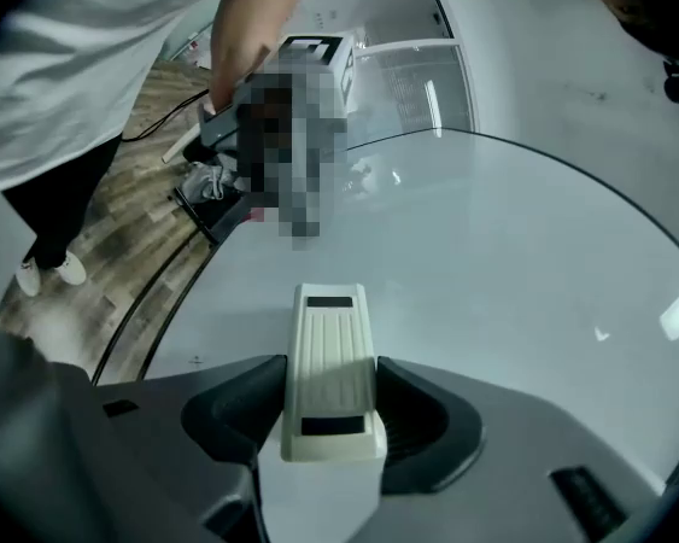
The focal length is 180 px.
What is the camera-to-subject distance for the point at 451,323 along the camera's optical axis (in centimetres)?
12.6

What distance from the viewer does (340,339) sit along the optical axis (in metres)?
0.10

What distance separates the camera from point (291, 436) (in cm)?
6.7

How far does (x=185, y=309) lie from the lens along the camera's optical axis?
274 millimetres

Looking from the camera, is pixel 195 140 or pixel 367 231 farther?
pixel 195 140

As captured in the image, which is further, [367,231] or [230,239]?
[230,239]

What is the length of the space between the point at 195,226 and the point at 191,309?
130.6 cm

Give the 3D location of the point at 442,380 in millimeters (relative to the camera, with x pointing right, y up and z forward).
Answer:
(43, -45, 64)

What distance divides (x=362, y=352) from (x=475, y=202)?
26.4 centimetres

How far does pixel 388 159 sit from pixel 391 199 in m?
0.29

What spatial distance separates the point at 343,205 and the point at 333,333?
0.29 metres

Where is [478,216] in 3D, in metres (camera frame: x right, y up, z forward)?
(0.178, 0.070, 0.197)

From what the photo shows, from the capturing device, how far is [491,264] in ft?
0.48

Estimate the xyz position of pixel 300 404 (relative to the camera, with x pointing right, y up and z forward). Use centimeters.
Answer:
(-1.9, -6.7, 7.8)

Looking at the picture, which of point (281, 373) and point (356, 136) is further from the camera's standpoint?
point (356, 136)

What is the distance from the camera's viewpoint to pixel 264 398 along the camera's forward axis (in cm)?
6.8

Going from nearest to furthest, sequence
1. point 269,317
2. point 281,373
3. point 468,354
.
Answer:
point 281,373, point 468,354, point 269,317

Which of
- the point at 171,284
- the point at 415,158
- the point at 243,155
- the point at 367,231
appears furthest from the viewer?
the point at 171,284

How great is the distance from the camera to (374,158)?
0.55 metres

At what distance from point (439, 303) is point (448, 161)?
403 millimetres

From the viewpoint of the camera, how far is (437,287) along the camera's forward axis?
15.3cm

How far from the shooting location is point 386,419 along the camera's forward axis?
7.6 cm

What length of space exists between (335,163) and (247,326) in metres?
0.70
